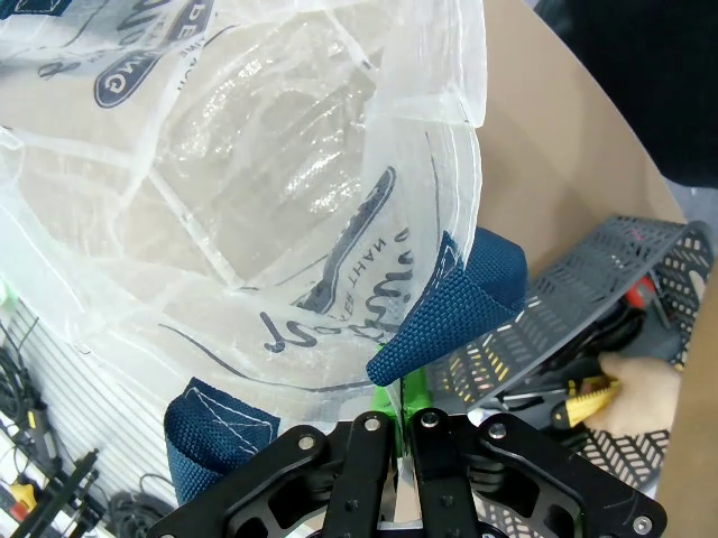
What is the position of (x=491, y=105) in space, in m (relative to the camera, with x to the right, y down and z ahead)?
(0.121, -0.157, 0.337)

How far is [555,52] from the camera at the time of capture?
318mm

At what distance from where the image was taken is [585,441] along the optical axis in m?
0.40

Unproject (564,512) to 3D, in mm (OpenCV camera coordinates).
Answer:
(47, 54, 73)

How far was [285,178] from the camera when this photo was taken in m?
0.34

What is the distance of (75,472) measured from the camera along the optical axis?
1.832 ft

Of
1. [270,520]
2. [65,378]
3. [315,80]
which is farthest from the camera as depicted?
[65,378]

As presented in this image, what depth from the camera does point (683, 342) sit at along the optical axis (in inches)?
14.16

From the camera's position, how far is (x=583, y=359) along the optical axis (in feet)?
1.21

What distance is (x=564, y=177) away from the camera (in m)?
0.35

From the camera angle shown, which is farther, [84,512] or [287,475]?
[84,512]

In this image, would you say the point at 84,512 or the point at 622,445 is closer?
the point at 622,445

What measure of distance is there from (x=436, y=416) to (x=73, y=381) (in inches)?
29.84

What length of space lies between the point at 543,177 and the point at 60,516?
104.7 centimetres

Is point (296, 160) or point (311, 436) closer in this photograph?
point (311, 436)

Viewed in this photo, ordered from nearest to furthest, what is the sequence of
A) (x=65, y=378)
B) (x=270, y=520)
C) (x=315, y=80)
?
(x=270, y=520) < (x=315, y=80) < (x=65, y=378)

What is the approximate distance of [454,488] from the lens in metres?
0.08

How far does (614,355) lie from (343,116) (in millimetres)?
340

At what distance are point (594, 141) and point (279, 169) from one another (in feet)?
0.98

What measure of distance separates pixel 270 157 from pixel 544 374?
1.098 feet

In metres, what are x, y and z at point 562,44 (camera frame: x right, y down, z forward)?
(0.197, -0.227, 0.316)

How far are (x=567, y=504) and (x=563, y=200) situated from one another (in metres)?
0.34

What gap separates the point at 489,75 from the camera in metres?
0.33
